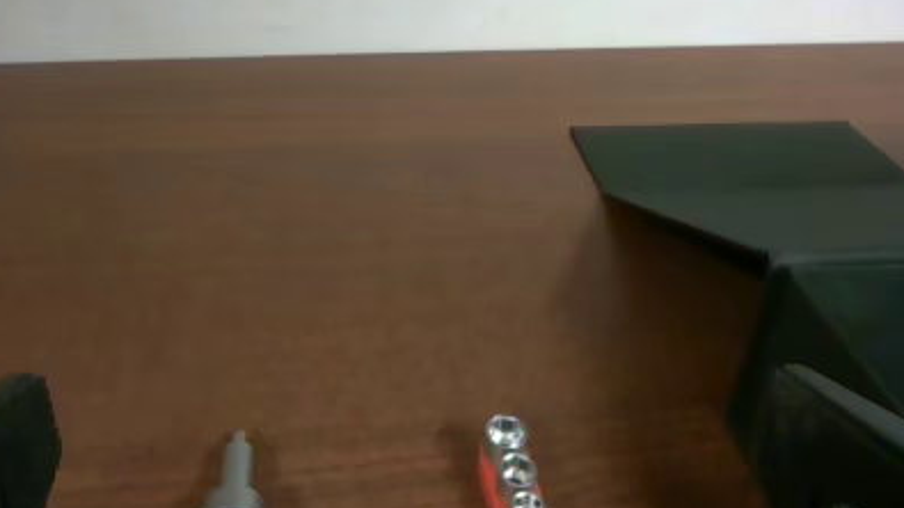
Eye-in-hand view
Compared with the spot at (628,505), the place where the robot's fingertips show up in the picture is higher.
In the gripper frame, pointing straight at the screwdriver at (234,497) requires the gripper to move down.
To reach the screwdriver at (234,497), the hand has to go left.
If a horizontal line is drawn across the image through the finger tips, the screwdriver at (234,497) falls below it.
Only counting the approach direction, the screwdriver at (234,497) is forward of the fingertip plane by 4.0 in.
